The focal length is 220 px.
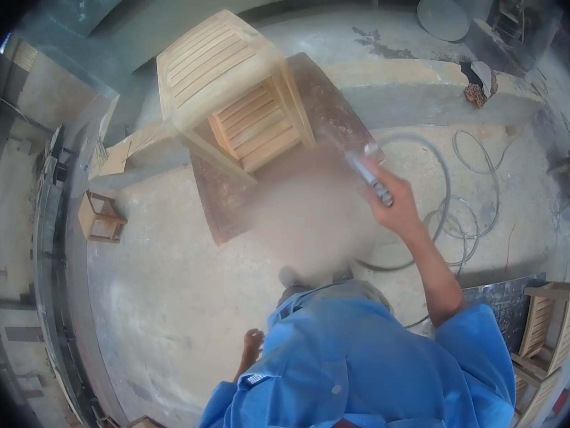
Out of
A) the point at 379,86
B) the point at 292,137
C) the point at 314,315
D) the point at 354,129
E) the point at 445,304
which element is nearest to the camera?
the point at 445,304

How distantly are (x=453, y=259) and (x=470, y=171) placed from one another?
66.1 centimetres

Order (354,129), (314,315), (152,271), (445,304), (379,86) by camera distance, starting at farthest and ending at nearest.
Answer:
(152,271) → (379,86) → (354,129) → (314,315) → (445,304)

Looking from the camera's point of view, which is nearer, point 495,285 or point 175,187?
point 495,285

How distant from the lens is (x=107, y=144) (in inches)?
73.52

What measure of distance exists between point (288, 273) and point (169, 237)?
1110 millimetres

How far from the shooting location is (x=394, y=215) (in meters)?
0.31

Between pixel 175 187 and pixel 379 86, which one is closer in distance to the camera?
pixel 379 86

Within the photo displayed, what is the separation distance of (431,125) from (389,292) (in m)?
1.28

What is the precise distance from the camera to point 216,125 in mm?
782

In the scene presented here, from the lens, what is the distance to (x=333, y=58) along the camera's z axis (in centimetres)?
162.1

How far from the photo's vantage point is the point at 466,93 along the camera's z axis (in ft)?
2.85

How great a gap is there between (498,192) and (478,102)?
0.68 meters

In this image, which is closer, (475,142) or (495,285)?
(495,285)

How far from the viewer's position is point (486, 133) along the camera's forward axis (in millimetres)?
1140

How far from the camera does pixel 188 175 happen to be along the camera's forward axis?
164.0cm

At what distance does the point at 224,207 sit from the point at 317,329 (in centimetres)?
63.2

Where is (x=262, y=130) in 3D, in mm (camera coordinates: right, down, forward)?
(-81, -292, 728)

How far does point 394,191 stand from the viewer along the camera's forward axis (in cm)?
29.9

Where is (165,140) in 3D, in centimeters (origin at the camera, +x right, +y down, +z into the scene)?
(-88.0, -53.3, 137.3)

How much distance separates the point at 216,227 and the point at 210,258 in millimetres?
833

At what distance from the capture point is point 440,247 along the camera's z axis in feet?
3.77

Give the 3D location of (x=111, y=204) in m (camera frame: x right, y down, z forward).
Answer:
(-2.124, -0.120, 2.053)
